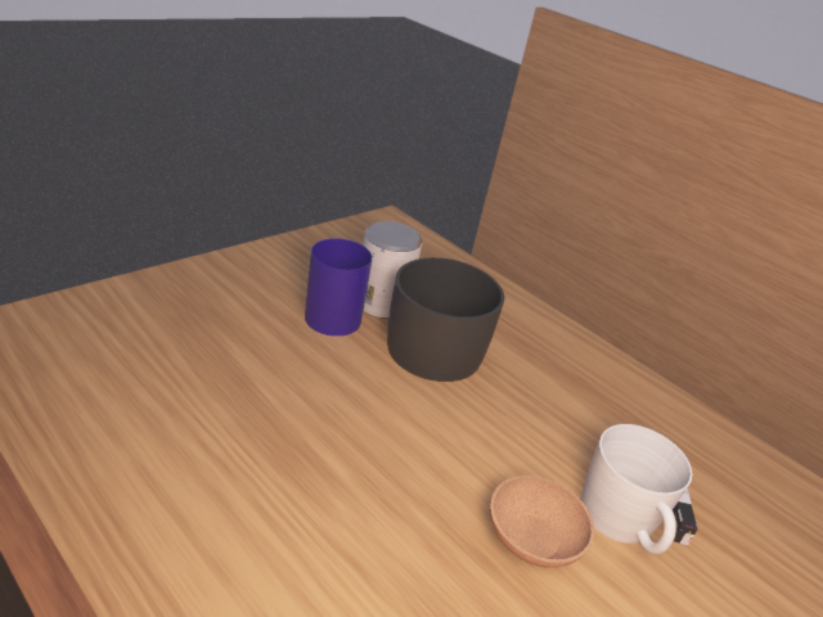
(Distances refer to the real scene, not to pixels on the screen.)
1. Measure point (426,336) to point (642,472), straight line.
27 cm
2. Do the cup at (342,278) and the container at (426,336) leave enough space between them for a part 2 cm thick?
Yep
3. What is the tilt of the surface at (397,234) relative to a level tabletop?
0°
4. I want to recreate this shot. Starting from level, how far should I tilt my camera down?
34°
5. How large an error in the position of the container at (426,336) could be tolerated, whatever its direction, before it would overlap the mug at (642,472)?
18 cm
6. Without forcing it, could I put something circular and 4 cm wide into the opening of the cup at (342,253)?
Yep
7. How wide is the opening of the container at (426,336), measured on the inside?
12 cm
